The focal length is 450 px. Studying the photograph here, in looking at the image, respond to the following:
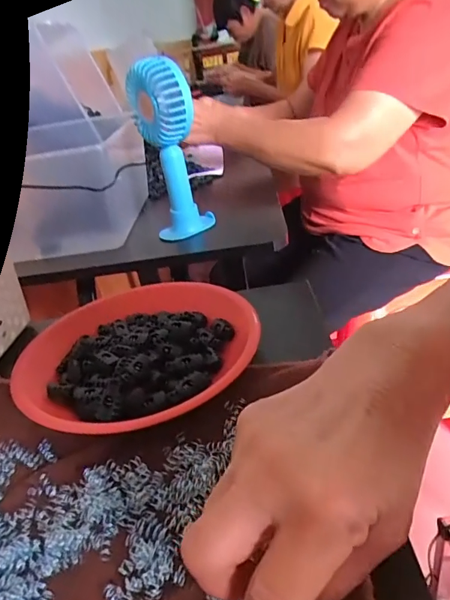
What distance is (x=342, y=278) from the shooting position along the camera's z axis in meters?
0.889

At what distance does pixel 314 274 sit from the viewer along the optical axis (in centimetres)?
90.1

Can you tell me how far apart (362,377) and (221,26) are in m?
2.507

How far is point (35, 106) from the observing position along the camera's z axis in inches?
37.60

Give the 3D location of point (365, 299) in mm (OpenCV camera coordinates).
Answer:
(281, -1, 893)

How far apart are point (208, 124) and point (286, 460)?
0.749 metres

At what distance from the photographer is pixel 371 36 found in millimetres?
743

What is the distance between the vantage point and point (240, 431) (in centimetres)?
21.1

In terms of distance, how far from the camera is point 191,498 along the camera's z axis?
0.828 ft

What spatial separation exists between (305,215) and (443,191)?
0.284m

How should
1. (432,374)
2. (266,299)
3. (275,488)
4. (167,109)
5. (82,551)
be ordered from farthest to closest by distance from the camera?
(167,109) → (266,299) → (82,551) → (432,374) → (275,488)

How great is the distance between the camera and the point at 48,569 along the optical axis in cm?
23.3

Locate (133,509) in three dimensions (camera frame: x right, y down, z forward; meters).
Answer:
(-0.052, 0.119, 0.254)

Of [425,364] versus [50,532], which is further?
[50,532]

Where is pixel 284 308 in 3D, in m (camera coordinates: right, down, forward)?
(0.057, 0.008, 0.432)

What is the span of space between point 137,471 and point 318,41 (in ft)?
4.620

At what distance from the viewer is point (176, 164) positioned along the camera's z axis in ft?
1.946

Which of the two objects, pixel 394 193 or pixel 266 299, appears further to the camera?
pixel 394 193

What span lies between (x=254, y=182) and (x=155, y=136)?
0.293 meters

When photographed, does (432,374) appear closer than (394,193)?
Yes

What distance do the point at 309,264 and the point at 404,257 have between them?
178 millimetres

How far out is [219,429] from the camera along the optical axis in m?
0.295

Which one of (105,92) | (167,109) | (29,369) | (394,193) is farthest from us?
(105,92)
